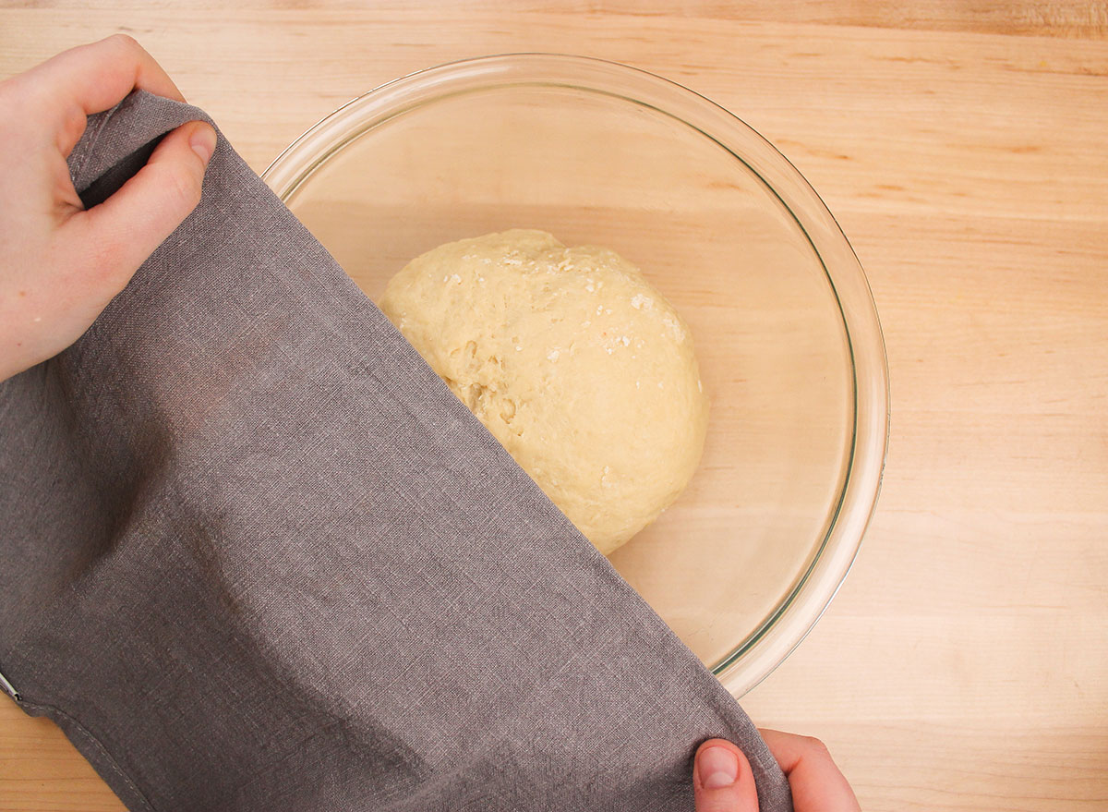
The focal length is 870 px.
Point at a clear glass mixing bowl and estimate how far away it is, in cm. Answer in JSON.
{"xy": [685, 249], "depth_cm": 37.4}
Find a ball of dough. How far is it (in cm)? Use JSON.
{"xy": [563, 369], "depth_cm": 31.6}
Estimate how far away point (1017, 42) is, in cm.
39.1
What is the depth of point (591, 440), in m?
0.315
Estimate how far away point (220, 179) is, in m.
0.256
